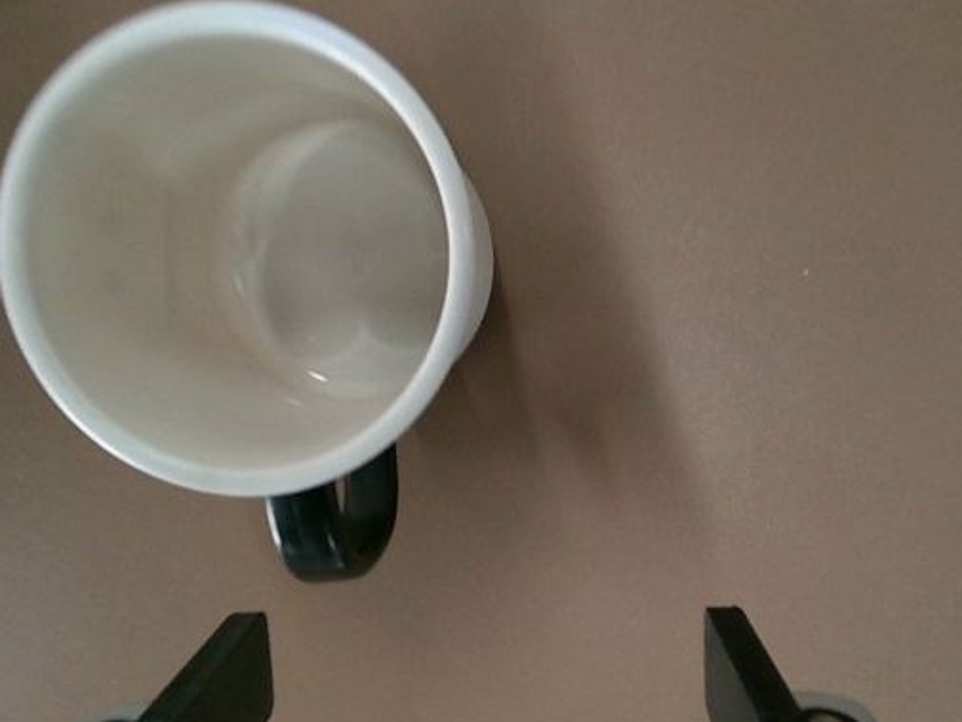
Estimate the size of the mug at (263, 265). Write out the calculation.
Real span ≈ 9.7 cm
Opposite edges: (29, 110), (442, 383)
Apparent span = √((442 - 29)² + (383 - 110)²) = 495 px
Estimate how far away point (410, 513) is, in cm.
23.4
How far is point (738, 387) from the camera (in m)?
0.23
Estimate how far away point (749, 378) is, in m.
0.23
